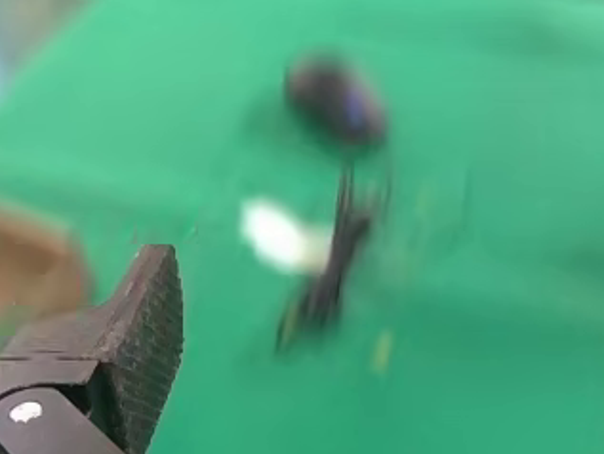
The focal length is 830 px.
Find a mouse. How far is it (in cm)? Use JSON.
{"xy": [332, 98], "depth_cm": 61.7}
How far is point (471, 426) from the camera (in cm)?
46.3
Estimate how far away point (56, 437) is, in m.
0.102
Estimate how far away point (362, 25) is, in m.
0.696
